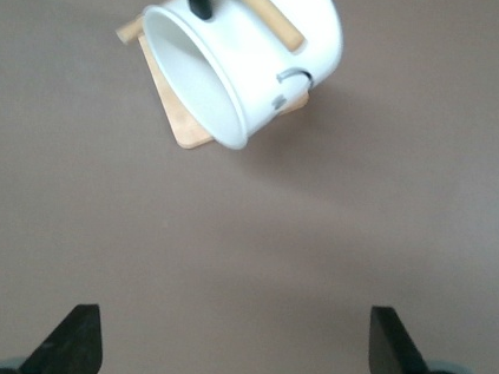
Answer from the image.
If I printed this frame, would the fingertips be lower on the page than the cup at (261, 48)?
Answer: yes
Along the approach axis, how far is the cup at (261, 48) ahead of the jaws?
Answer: ~8.6 cm
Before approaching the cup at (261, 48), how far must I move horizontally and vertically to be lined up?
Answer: 0.9 cm to the right, 11.2 cm up
